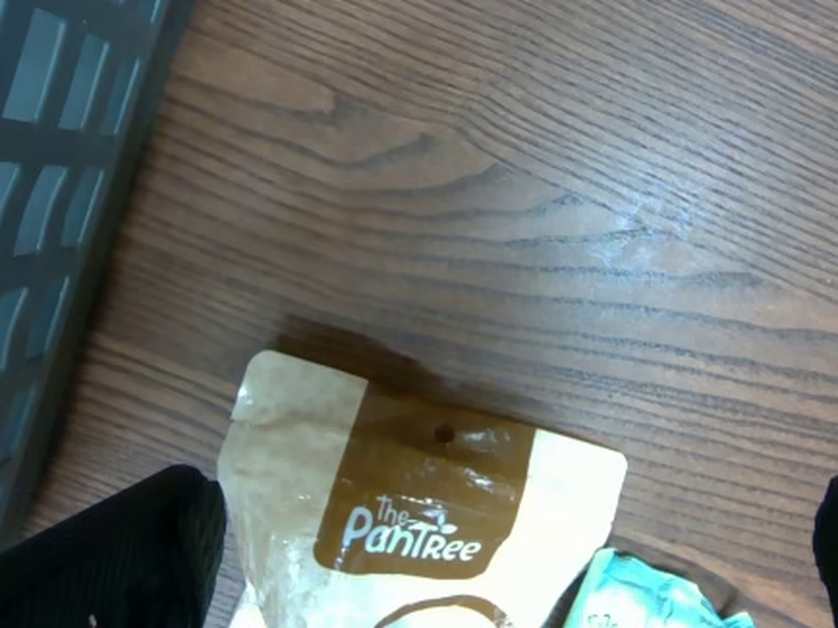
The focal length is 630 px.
The Pantree pouch: how far in front of the fingers, along the direction the hand points? Answer in a sentence.

It's 9.7 cm.

In the wrist view, how should the gripper be shifted to sit in line with the Pantree pouch? Answer in a sentence.

Adjust 3.2 cm to the left and 10.3 cm down.

